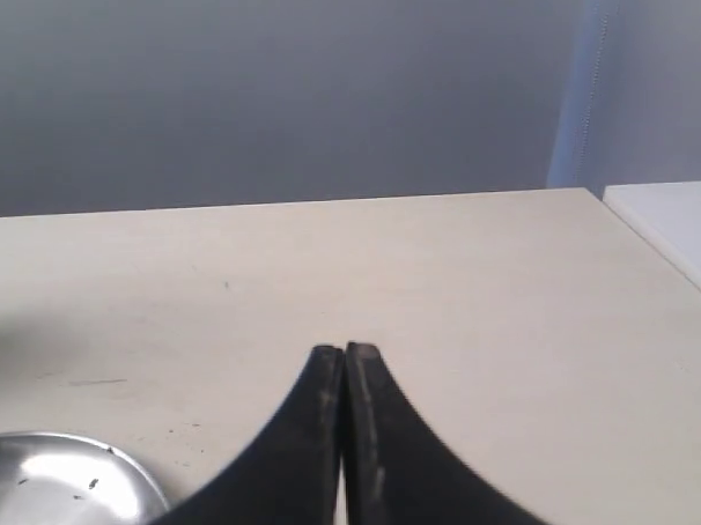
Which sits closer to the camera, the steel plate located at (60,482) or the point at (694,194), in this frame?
The steel plate located at (60,482)
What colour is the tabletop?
The tabletop is a pale beige.
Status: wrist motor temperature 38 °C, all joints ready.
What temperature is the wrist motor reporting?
The wrist motor is reporting 38 °C.
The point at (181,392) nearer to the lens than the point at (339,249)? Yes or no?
Yes
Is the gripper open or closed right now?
The gripper is closed, with its two fingertips together.
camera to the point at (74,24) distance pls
Approximately 81.5 centimetres
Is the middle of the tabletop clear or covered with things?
The middle of the tabletop is clear, with nothing sitting on it beneath the view of the gripper.
